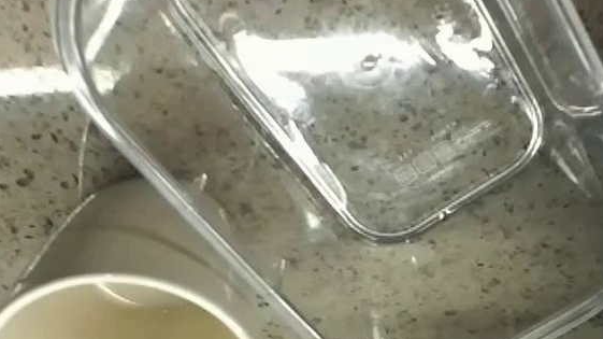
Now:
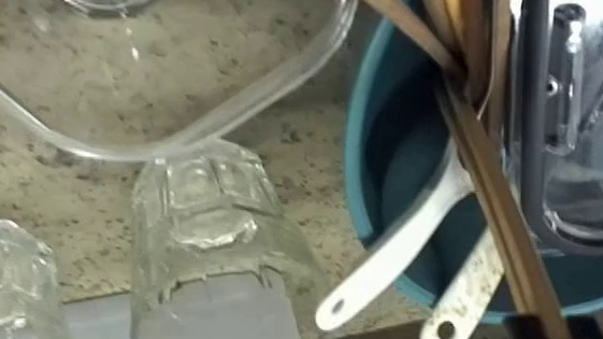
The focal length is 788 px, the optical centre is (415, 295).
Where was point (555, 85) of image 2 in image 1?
out of view
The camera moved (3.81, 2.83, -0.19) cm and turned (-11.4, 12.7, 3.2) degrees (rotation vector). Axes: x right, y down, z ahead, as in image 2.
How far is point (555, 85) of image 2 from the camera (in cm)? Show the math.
Match in image 1: out of view, so can't triangulate
Depth by eye ≈ 32.7 cm
